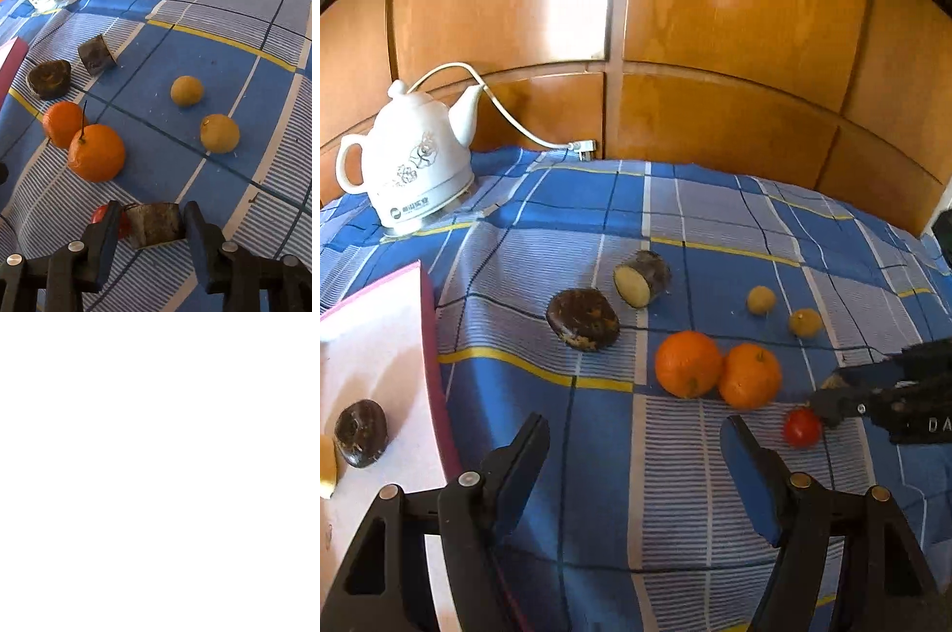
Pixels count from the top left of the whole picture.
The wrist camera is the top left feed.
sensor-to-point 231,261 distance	7 cm
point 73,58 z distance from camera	22 cm
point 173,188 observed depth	15 cm
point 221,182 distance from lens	14 cm
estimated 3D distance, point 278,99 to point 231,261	13 cm
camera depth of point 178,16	20 cm
